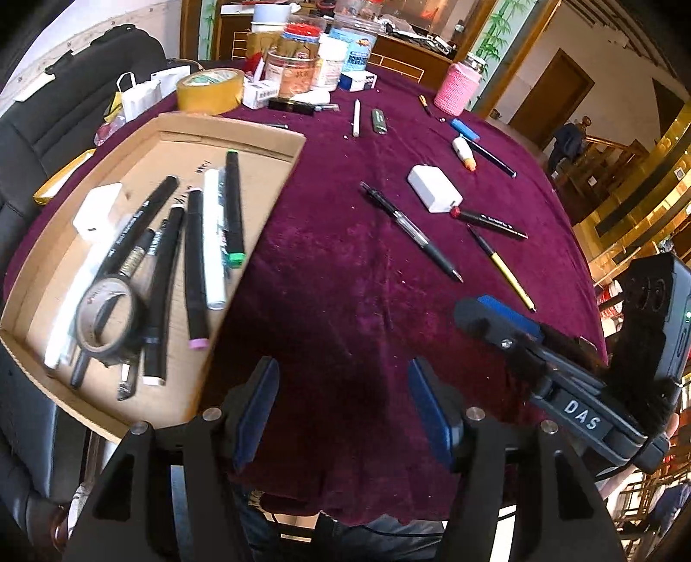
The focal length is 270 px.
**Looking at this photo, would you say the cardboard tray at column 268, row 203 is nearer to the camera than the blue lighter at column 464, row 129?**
yes

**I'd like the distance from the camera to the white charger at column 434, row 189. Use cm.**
27.8 centimeters

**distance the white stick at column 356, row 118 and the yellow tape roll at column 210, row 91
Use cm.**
23.0 centimeters

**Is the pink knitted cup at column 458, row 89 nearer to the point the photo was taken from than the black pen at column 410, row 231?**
no

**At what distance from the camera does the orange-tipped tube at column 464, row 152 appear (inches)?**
15.1 inches

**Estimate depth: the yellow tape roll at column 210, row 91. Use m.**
0.258 meters

